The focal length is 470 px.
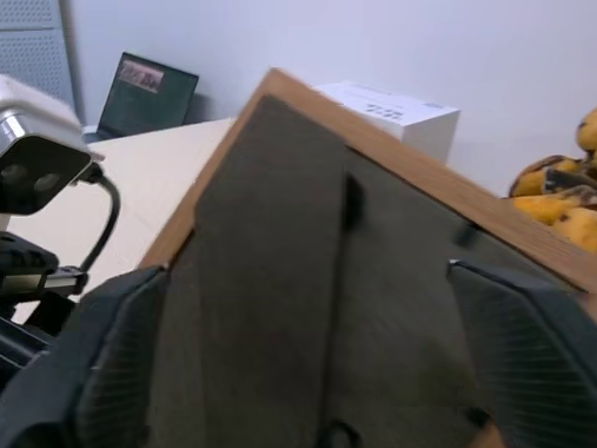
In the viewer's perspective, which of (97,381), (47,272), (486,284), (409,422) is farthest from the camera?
(47,272)

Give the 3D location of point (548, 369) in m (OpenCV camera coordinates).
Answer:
(0.038, 0.022, 0.072)

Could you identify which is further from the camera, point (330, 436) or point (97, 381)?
point (330, 436)

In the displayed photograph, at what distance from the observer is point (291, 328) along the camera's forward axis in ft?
0.486

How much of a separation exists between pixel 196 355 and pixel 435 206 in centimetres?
9.2

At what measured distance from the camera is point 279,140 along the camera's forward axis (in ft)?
0.522

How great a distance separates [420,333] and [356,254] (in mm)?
30

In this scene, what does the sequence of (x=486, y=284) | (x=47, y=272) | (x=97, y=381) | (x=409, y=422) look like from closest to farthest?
1. (x=97, y=381)
2. (x=486, y=284)
3. (x=409, y=422)
4. (x=47, y=272)

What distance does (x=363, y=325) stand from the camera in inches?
5.63

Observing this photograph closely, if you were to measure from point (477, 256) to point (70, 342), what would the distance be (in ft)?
0.358

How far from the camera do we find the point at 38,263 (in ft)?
0.598

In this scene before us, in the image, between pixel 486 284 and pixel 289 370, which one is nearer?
pixel 486 284

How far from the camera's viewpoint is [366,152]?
0.150 m

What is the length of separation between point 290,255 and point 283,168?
30mm

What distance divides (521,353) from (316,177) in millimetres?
89

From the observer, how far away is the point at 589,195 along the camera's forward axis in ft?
1.407

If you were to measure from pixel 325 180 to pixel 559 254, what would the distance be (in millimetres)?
70

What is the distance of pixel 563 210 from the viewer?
1.412ft

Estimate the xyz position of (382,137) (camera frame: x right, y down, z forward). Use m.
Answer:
(0.026, -0.028, 0.150)

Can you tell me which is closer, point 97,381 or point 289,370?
point 97,381

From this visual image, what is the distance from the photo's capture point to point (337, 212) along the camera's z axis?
15.0cm

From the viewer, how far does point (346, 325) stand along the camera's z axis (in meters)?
0.145

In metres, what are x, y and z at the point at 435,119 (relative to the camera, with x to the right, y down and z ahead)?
(0.157, -0.121, 0.548)
